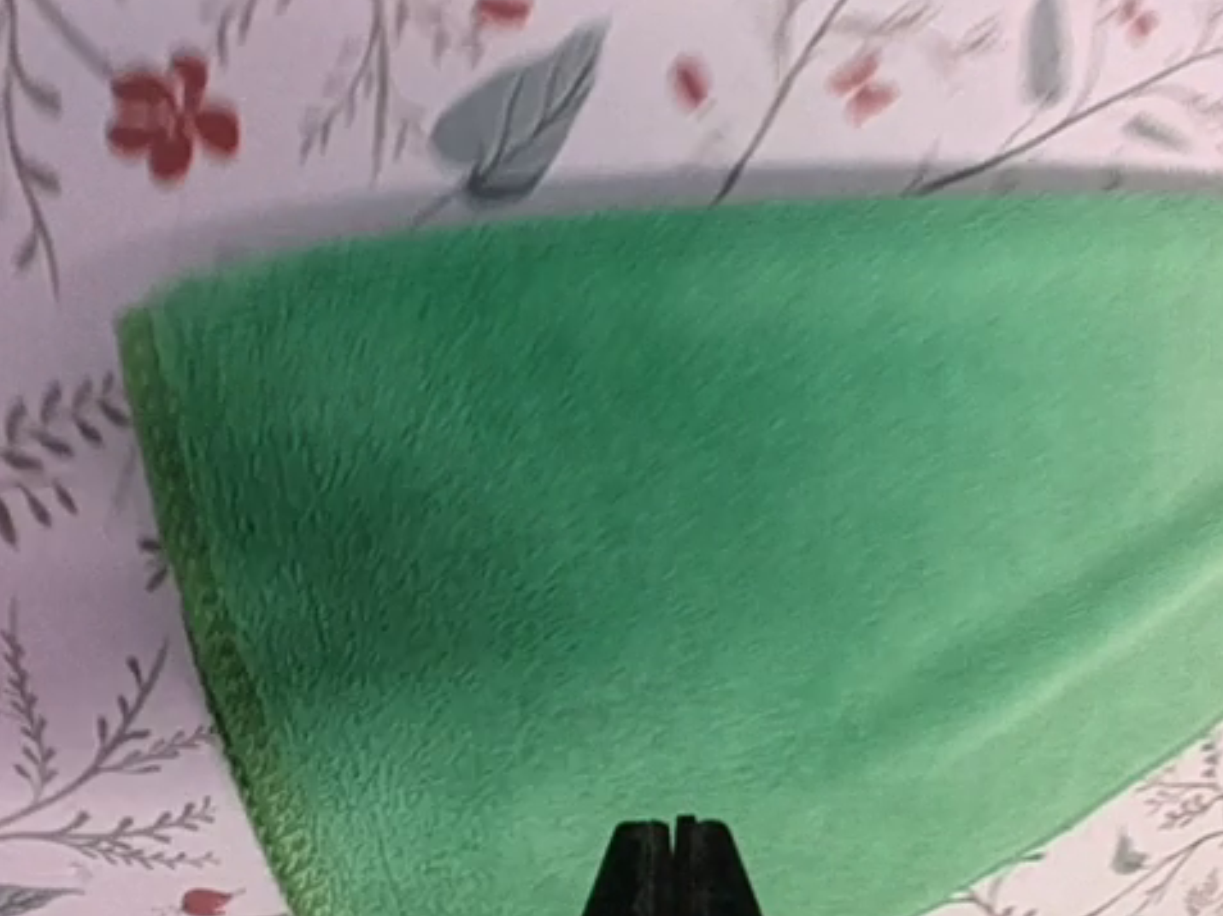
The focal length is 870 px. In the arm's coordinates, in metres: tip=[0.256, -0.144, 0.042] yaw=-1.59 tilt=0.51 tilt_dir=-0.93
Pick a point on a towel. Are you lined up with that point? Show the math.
Towel: pixel (857, 529)
Going straight down, the gripper lands at: (574, 725)
Offset right in the picture ~ 0.051 m
Offset up in the picture ~ 0.025 m
Picture right, in the arm's axes = (cos(yaw), sin(yaw)) = (cos(-1.59), sin(-1.59)) = (-0.019, -1.000)
Picture up, in the arm's axes = (-sin(yaw), cos(yaw)) = (1.000, -0.019)
Move = offset right * picture right + offset up * picture up = 0.051 * (-0.019, -1.000) + 0.025 * (1.000, -0.019) = (0.024, -0.051) m
New position = tip + move = (0.256, -0.144) + (0.024, -0.051) = (0.280, -0.195) m
Distance to move = sqrt(0.024**2 + (-0.051)**2) = 0.056 m
Lined up (within 0.02 m)? 0.056 >= 0.02, so no
